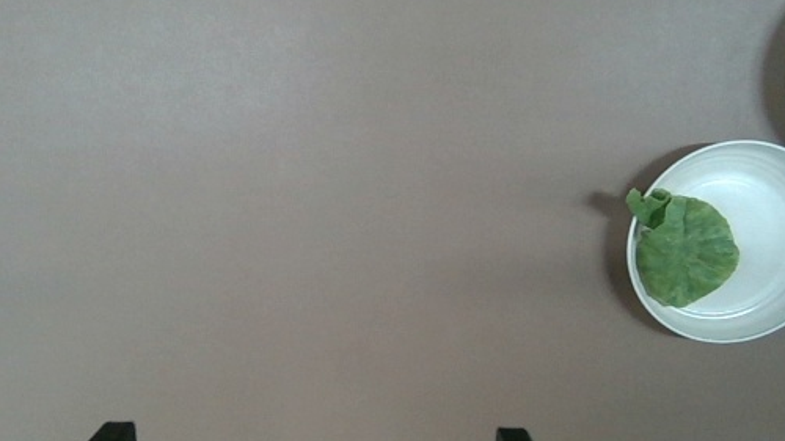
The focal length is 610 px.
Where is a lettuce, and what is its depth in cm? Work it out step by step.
Position in the image: (683, 247)
Opposite edges: (676, 194), (694, 301)
Apparent span = sqrt((694 - 676)^2 + (301 - 194)^2) = 109 px
Physical span: about 10.7 cm
Distance from the camera = focal length * physical span / apparent span = 610 * 10.7 / 109 = 59.9 cm
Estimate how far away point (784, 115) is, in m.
0.571
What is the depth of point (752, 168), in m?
0.572
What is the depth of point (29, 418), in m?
0.677
